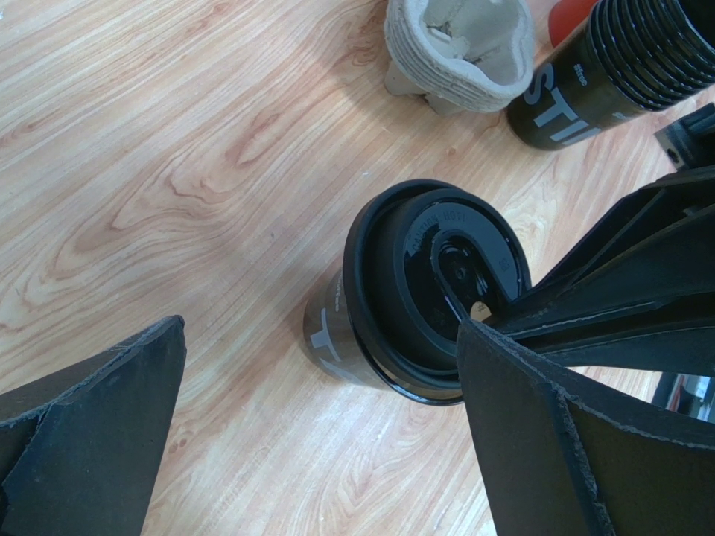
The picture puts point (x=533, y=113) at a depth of 38.8cm.
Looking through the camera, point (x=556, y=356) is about 17.0cm away.
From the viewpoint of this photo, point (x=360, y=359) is 20.9cm away.
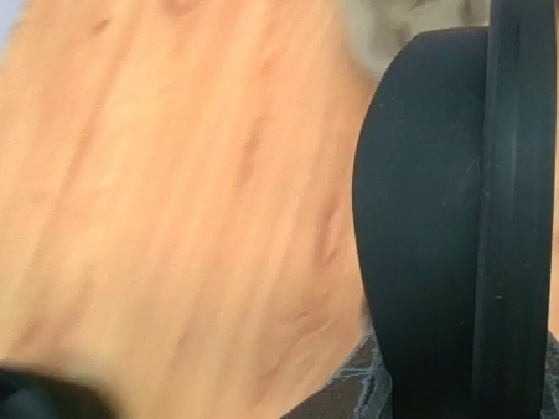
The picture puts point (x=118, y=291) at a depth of 61.6cm.
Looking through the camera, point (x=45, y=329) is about 63.2cm away.
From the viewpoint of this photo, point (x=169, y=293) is 59.7cm away.
